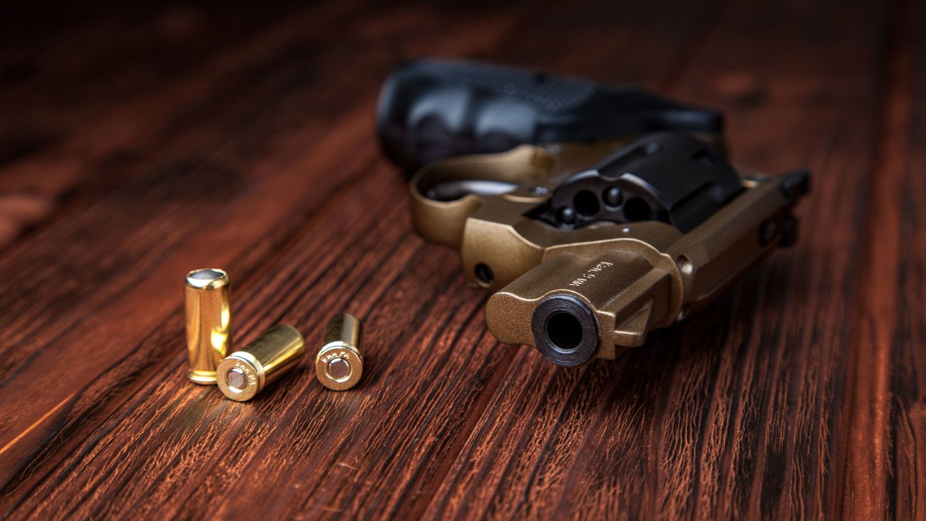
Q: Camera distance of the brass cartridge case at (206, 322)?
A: around 0.310 m
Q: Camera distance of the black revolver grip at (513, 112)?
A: around 0.390 m
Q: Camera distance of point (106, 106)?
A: around 0.479 m
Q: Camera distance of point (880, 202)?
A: around 0.410 m
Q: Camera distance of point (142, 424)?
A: around 0.296 m
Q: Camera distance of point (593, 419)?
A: around 0.300 m
